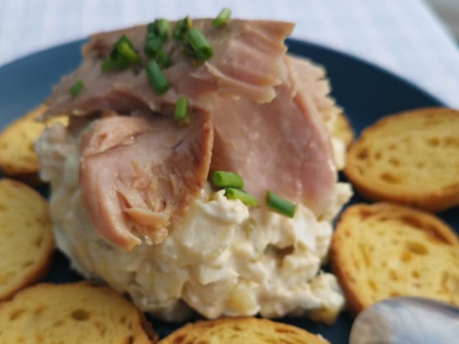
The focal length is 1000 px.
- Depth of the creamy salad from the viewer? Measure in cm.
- 29.8 cm.
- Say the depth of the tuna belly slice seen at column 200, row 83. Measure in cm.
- 30.6 cm.
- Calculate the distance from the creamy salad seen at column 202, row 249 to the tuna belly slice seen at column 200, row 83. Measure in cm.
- 5.1 cm.
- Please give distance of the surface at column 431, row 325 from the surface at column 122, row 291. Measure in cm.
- 9.7 cm.
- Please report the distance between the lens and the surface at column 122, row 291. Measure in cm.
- 32.0 cm.
